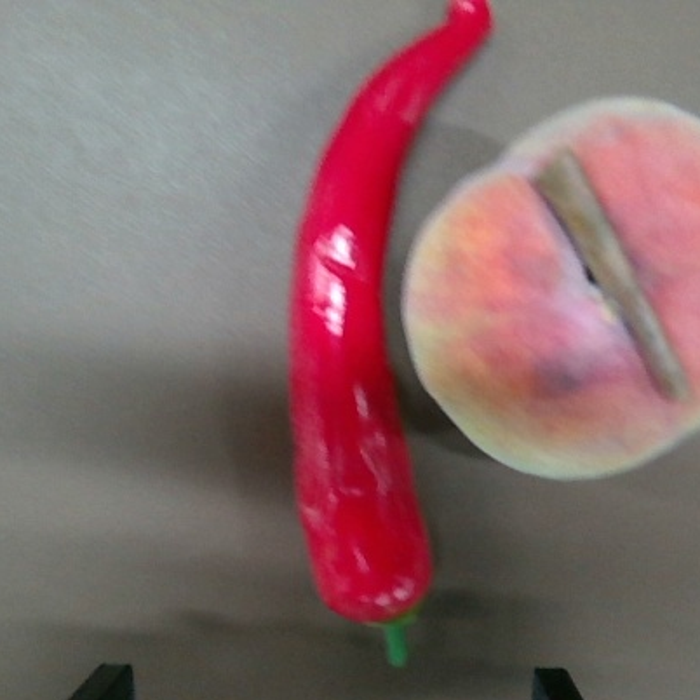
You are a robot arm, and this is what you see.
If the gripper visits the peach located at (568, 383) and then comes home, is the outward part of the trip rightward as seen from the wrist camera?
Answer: Yes
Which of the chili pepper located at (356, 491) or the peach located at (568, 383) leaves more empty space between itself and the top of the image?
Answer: The chili pepper
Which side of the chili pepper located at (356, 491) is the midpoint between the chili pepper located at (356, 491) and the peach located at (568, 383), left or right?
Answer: Right
